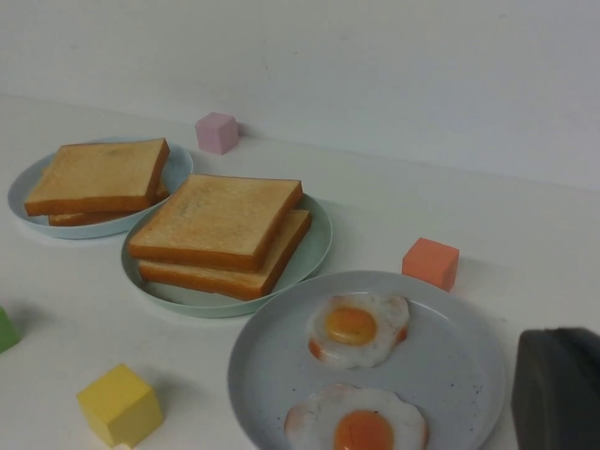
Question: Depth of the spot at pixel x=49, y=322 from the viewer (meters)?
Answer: 0.472

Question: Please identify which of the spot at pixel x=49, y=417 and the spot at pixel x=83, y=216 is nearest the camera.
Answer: spot at pixel x=49, y=417

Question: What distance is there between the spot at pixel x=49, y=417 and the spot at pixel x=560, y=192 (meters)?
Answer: 0.501

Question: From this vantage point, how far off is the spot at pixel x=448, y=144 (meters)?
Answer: 0.616

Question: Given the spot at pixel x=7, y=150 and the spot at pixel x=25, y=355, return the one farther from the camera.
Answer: spot at pixel x=7, y=150

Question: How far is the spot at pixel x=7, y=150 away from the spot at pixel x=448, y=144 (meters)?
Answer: 0.539

